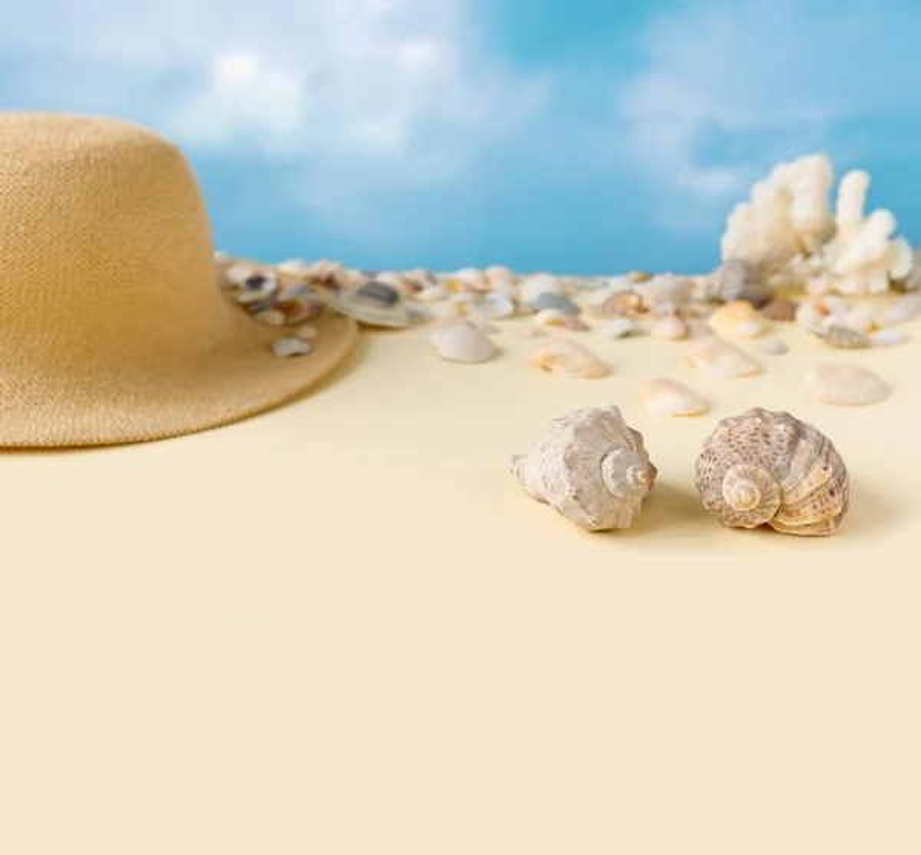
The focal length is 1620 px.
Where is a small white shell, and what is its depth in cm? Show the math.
Location: (846, 386)
Edges: (806, 378), (887, 392)
Size in pixels = sqrt((887 - 806)**2 + (392 - 378)**2) = 82 px
Real size ~ 4.3 cm
Distance = focal length * real size / size in pixels = 1620 * 4.3 / 82 = 85.0 cm
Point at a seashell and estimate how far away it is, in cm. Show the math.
Location: (772, 475)
Edges: (700, 452), (849, 499)
Size in pixels = sqrt((849 - 700)**2 + (499 - 452)**2) = 156 px
Real size ~ 6.5 cm
Distance = focal length * real size / size in pixels = 1620 * 6.5 / 156 = 67.5 cm
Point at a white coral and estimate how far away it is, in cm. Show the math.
Location: (817, 235)
Edges: (736, 206), (914, 261)
Size in pixels = sqrt((914 - 736)**2 + (261 - 206)**2) = 186 px
Real size ~ 12.8 cm
Distance = focal length * real size / size in pixels = 1620 * 12.8 / 186 = 111.5 cm
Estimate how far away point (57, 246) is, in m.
0.807
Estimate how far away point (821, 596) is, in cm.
65.0
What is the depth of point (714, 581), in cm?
66.0
